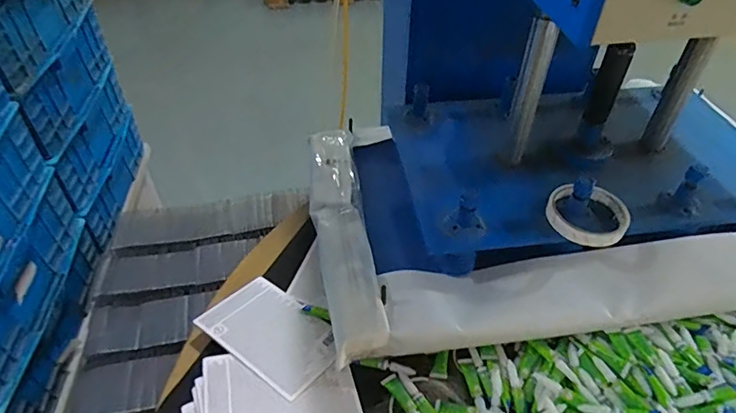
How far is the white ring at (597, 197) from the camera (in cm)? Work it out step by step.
Edges: (545, 215), (630, 215)
Real size ~ 10.0 cm
Size in pixels = 630 - 545 = 85 px
Focal length ~ 500 px
Depth = focal length * real size / size in pixels = 500 * 10.0 / 85 = 58.8 cm
